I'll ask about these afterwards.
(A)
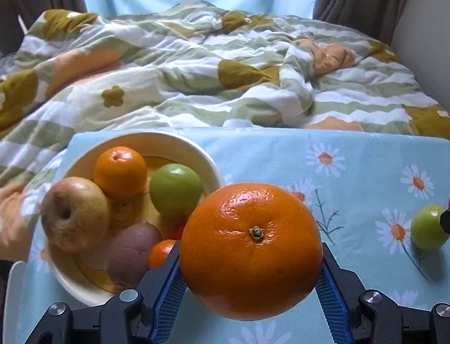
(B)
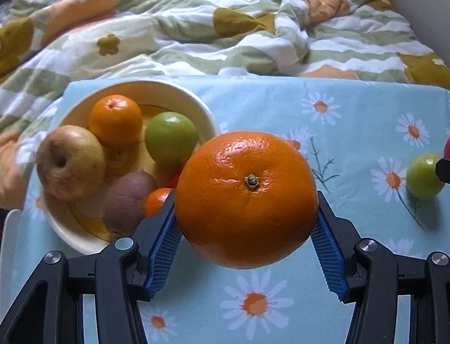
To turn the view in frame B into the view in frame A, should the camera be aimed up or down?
Up.
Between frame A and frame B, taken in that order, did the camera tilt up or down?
Down.
